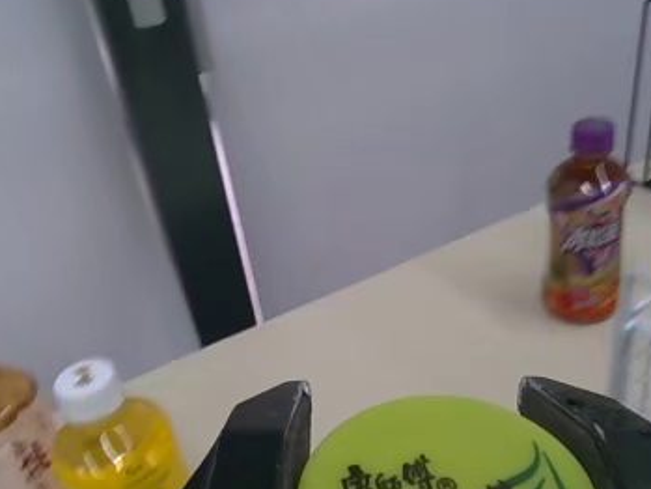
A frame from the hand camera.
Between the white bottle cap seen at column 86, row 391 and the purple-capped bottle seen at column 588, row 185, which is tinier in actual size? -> the white bottle cap
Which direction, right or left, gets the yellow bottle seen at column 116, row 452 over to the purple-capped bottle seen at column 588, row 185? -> right
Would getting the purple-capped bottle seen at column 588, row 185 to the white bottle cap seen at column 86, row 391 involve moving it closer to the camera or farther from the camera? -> closer
